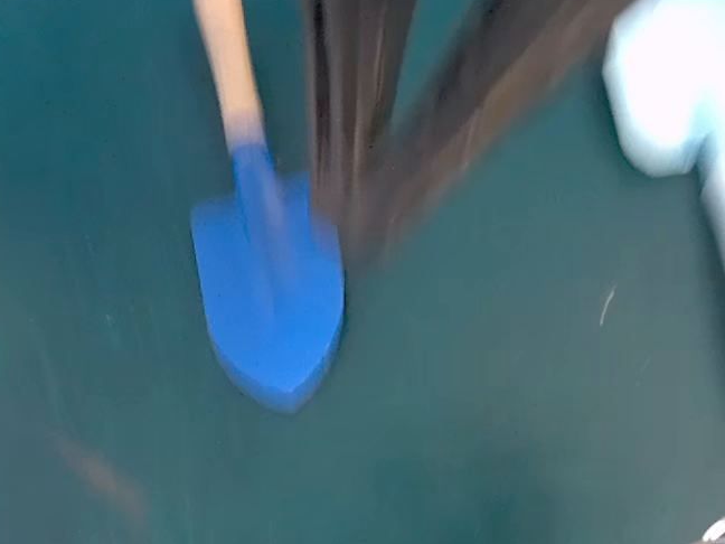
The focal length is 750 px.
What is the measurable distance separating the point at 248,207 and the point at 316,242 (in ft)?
0.113

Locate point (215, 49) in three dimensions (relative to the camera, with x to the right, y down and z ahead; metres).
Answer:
(-0.066, -0.088, 0.392)

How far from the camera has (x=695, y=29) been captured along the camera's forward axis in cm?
36.7

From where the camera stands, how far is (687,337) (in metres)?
0.286

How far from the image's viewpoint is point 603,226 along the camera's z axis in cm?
32.5

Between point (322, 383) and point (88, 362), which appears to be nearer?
point (322, 383)

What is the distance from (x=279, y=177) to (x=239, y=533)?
162 millimetres

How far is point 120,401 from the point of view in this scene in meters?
0.313

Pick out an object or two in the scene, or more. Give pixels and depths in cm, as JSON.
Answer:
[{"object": "blue toy shovel", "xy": [266, 299], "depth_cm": 32.6}]

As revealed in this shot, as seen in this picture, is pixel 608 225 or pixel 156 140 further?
pixel 156 140

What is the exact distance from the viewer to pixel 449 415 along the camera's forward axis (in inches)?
11.17

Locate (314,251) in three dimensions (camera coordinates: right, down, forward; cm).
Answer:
(-1.9, -0.4, 33.4)

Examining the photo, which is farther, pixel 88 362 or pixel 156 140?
pixel 156 140

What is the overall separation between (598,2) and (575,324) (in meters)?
0.183

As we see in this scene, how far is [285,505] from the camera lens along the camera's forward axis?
0.894 feet

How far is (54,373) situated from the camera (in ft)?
1.072

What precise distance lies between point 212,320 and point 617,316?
0.166 m

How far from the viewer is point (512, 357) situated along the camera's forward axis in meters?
0.294
